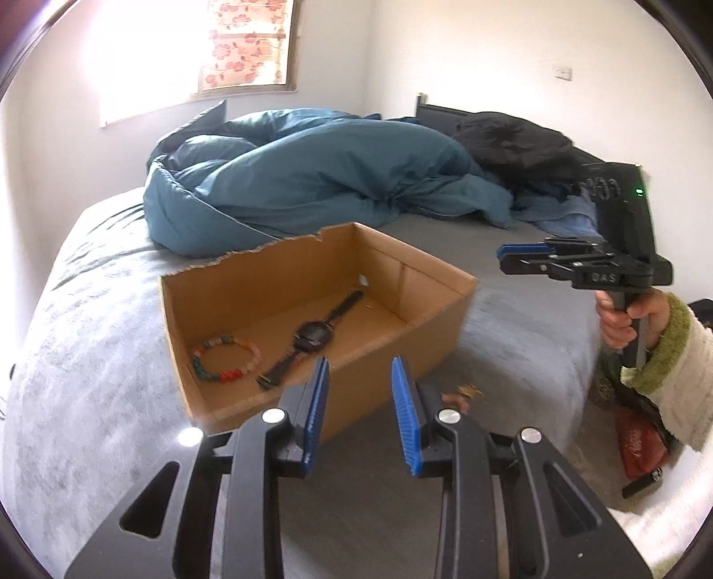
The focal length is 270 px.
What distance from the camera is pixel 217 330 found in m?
0.334

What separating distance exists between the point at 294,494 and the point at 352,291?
324mm

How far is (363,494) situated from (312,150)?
1.973ft

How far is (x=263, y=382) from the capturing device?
281 mm

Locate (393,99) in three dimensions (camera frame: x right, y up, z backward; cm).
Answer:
(26.6, 149.2, -162.5)

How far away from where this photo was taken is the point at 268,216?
0.545 metres

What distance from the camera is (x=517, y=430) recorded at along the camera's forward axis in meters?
0.242

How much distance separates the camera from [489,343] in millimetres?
365

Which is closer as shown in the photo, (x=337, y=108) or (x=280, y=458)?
(x=280, y=458)

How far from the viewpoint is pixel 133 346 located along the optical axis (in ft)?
0.945

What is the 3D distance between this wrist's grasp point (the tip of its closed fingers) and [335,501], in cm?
14.4

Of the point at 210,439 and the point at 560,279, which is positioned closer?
the point at 210,439

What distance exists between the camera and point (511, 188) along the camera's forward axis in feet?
2.963

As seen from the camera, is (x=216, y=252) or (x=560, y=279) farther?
(x=216, y=252)

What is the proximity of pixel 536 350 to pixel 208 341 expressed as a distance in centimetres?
47.5

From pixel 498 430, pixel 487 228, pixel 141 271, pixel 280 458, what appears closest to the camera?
pixel 280 458

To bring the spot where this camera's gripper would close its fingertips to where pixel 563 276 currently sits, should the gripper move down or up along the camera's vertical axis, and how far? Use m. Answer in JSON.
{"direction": "up", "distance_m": 0.054}

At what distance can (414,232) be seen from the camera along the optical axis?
2.354 ft

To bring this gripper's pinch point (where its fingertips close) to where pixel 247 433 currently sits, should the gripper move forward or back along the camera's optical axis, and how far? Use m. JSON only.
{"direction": "back", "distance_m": 0.061}

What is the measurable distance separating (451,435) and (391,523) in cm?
17.4

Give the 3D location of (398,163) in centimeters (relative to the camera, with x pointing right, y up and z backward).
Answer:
(10.7, 36.0, -65.5)

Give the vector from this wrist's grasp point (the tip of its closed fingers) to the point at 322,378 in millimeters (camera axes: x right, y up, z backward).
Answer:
(-13, 5, 28)

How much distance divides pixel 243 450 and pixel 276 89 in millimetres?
2139

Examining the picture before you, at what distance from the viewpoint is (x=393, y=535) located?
0.159m

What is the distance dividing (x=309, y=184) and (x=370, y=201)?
0.655ft

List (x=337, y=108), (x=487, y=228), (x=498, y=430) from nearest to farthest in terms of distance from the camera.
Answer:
1. (x=498, y=430)
2. (x=487, y=228)
3. (x=337, y=108)

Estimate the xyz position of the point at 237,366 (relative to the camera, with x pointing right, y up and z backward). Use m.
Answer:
(-0.144, -0.080, -0.303)
